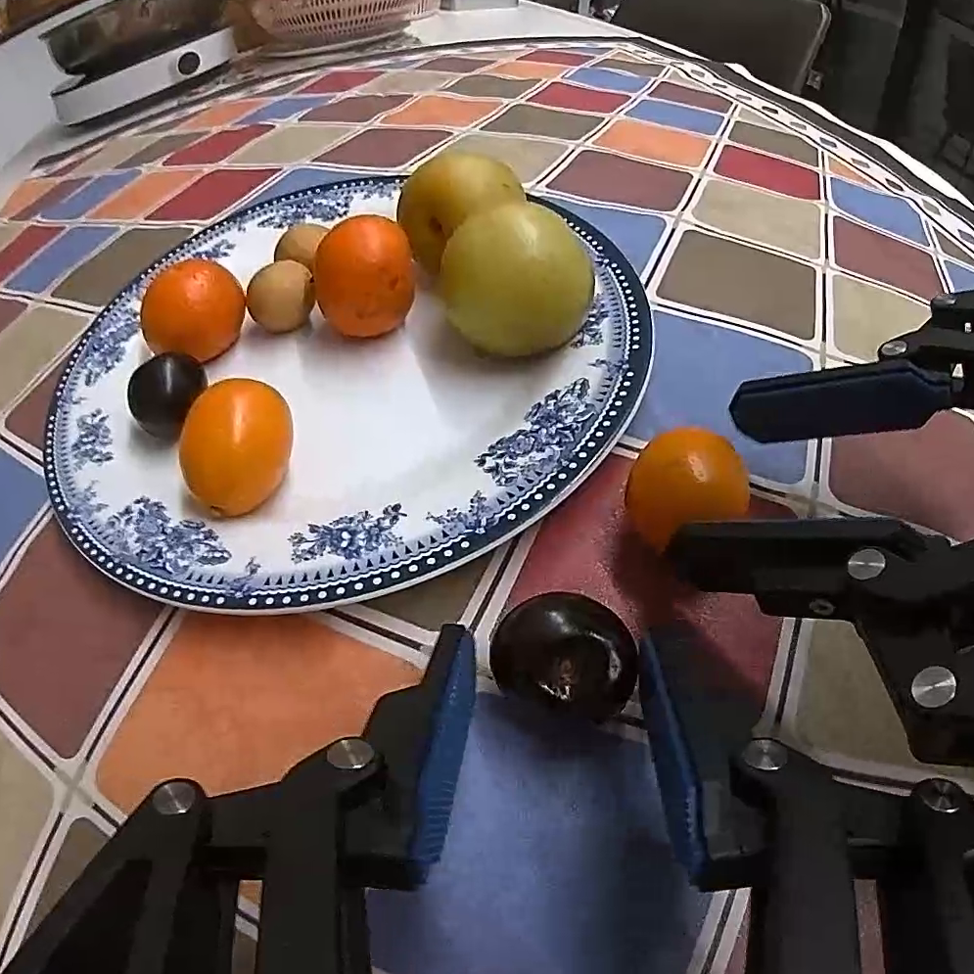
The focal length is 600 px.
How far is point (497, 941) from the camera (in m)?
0.096
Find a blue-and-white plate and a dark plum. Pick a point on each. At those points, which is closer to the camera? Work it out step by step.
Blue-and-white plate: at (429, 449), depth ≈ 16.7 cm
Dark plum: at (565, 653), depth ≈ 11.1 cm
Depths: 11.1 < 16.7
Answer: dark plum
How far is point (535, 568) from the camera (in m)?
0.149
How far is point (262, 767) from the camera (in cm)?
11.3
